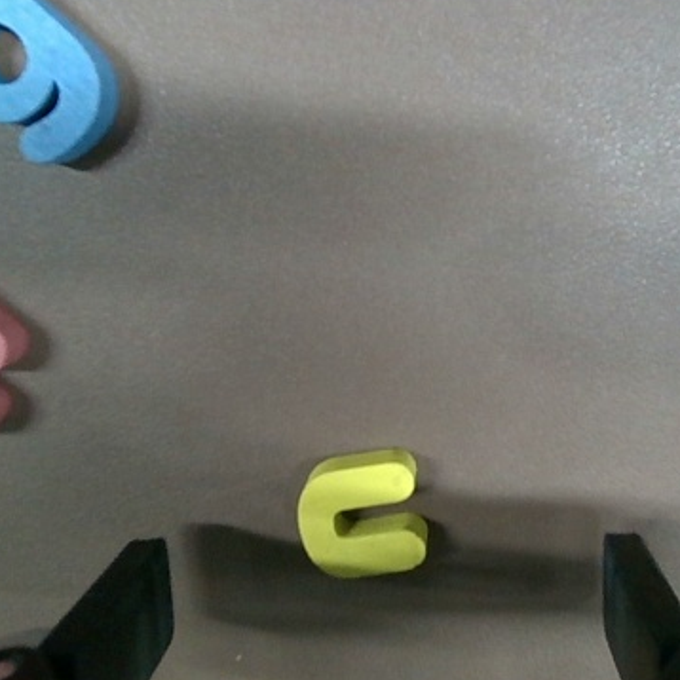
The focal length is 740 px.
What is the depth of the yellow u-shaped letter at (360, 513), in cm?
14.7
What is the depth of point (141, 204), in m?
0.142
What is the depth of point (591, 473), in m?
0.150
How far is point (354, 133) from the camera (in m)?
0.140
